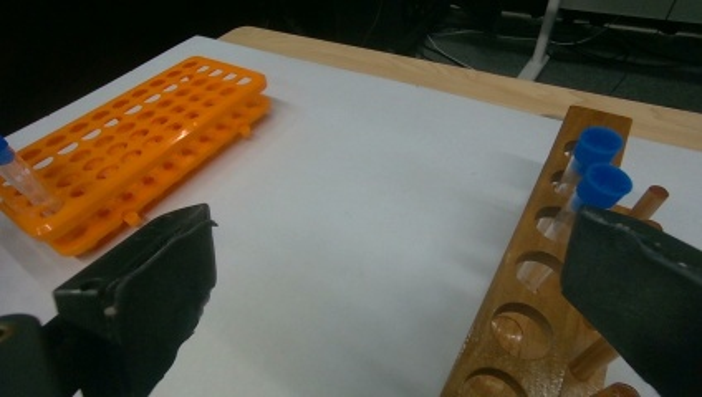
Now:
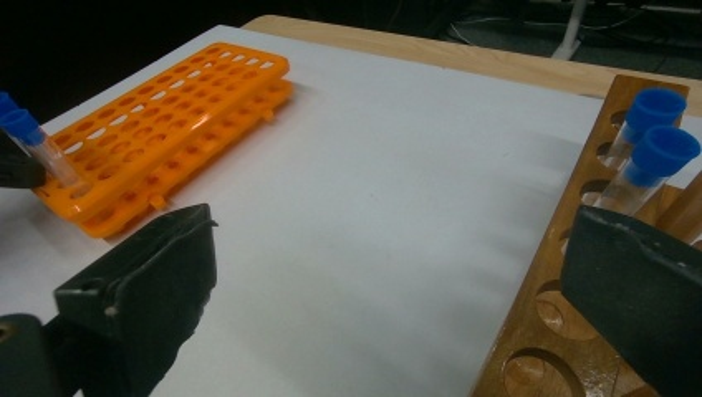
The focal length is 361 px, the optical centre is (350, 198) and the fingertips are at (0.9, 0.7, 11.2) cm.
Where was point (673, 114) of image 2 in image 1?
[611, 152]
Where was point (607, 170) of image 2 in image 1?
[559, 197]
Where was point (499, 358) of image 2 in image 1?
[457, 377]
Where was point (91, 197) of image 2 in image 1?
[63, 215]
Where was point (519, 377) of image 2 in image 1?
[481, 391]
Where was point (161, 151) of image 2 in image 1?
[137, 166]
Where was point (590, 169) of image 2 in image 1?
[544, 196]
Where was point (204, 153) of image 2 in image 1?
[180, 168]
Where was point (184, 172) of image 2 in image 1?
[160, 188]
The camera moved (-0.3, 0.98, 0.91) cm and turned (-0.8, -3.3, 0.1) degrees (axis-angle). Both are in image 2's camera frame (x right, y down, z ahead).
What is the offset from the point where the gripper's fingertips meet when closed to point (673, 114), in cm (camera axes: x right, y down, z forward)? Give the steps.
In image 1: (611, 152)
Lens distortion: small
Without the rotation = (611, 152) rotated by (0.8, 3.3, -0.1) degrees = (645, 144)
Disparity in y = 144 − 114 = 30 px
Pixels from centre = 144 − 198 = -54 px
Depth = (focal length × move down − pixels from centre × move ahead) / disparity = (361 × 0.98 − (-54) × 0.91) / 30 = (353.78 − (-49.14)) / 30 = 402.92 / 30 = 13.4 cm
Right of the camera = (x − centre x) × depth / focal length = (673 − 350) × 13.4 / 361 = 12.0 cm
Down from the camera = (y − centre y) × depth / focal length = (114 − 198) × 13.4 / 361 = -3.1 cm
Offset = (right, down, depth) − fingertips = (12.0, -3.1, 13.4) − (0.9, 0.7, 11.2) = (11.1, -3.8, 2.2) cm
Between the fingers? no
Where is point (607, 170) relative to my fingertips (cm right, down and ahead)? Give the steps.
In image 1: (559, 197)
Lens distortion: small
Without the rotation = (559, 197) rotated by (0.8, 3.3, -0.1) degrees = (588, 191)
Disparity in y = 191 − 170 = 21 px
Pixels from centre = 191 − 198 = -7 px
Depth = (focal length × move down − pixels from centre × move ahead) / disparity = (361 × 0.98 − (-7) × 0.91) / 21 = (353.78 − (-6.37)) / 21 = 360.15 / 21 = 17.1 cm
Right of the camera = (x − centre x) × depth / focal length = (607 − 350) × 17.1 / 361 = 12.2 cm
Down from the camera = (y − centre y) × depth / focal length = (170 − 198) × 17.1 / 361 = -1.3 cm
Offset = (right, down, depth) − fingertips = (12.2, -1.3, 17.1) − (0.9, 0.7, 11.2) = (11.3, -2.0, 5.9) cm
Between the fingers? no
